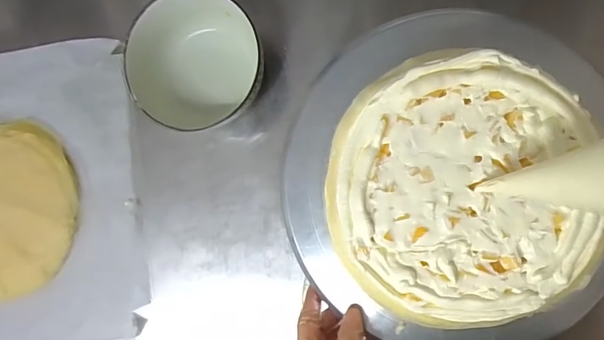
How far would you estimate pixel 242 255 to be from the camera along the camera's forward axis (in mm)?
510

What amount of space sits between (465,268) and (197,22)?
1.234 ft

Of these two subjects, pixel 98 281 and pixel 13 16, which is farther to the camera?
pixel 13 16

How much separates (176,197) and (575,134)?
42.3cm

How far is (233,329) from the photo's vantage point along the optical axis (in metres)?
0.65

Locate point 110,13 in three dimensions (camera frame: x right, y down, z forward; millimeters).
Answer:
(-377, -311, 871)

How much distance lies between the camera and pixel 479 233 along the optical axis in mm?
266

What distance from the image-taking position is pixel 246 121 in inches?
20.24

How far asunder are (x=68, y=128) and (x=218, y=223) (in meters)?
0.22

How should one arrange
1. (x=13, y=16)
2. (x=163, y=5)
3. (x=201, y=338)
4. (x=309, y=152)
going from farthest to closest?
(x=13, y=16), (x=201, y=338), (x=163, y=5), (x=309, y=152)

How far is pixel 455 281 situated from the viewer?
26.6cm

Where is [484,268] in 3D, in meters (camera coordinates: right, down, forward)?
(0.121, 0.065, 0.264)

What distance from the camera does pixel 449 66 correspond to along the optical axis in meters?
0.27

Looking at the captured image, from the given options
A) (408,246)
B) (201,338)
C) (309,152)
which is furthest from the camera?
(201,338)

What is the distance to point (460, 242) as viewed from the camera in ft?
0.88

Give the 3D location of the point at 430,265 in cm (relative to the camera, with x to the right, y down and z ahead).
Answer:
(8.7, 6.4, 27.3)

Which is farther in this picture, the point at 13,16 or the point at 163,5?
the point at 13,16

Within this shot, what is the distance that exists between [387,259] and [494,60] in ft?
0.51

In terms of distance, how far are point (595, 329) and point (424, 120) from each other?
35.6 centimetres

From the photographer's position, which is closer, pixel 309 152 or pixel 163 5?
pixel 309 152

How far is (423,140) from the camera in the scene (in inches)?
10.76

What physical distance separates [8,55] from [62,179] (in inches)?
6.50

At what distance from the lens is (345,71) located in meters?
0.37
